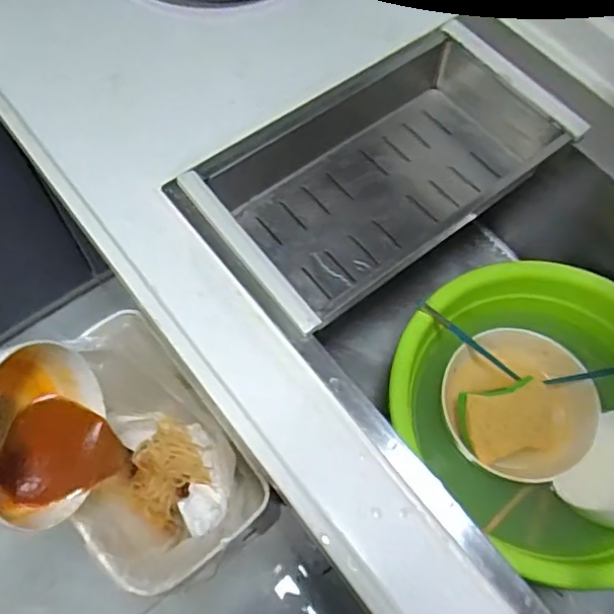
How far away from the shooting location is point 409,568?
45.3 cm

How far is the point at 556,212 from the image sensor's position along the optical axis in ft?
2.504

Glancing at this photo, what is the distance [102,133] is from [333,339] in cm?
35.8

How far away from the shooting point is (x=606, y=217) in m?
0.721

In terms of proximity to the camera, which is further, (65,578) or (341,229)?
(65,578)

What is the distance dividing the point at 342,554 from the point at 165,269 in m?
0.289

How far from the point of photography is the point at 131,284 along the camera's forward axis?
544 millimetres

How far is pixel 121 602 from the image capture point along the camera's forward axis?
117.6 cm

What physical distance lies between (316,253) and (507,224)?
0.313m

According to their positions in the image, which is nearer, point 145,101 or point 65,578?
point 145,101

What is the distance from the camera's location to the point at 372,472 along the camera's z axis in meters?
0.484

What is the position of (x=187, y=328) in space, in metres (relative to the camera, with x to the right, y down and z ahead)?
(-0.104, 0.019, 0.529)

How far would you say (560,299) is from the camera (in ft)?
2.086

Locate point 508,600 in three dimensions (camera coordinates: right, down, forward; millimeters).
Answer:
(147, 215, 442)

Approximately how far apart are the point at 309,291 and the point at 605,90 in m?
0.393

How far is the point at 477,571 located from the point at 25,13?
2.406 ft

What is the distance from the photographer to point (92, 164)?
0.603 meters

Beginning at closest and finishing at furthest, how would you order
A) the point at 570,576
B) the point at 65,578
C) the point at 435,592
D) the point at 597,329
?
the point at 435,592 < the point at 570,576 < the point at 597,329 < the point at 65,578

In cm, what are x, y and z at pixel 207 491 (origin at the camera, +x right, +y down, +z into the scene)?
(-11.5, 21.4, 69.8)

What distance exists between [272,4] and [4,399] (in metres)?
0.529

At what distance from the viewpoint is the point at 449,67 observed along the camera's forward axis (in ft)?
2.301

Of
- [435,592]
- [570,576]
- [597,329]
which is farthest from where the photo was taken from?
[597,329]

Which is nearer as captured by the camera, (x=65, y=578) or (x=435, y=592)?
(x=435, y=592)
